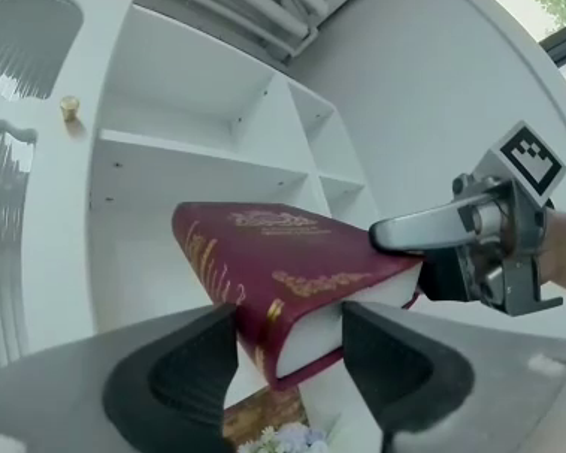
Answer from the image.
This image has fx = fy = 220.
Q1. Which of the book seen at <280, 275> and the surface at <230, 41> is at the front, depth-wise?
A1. The book seen at <280, 275> is closer to the camera.

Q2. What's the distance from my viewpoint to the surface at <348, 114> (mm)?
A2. Roughly 1033 mm from the viewpoint.

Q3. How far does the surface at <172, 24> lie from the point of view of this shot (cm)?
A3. It's roughly 31.8 cm from the lens.

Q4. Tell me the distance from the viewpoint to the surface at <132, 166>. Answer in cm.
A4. The depth is 26.7 cm.

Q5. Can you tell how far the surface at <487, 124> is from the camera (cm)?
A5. The depth is 62.8 cm.

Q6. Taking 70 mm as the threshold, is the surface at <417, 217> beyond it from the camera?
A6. Yes.

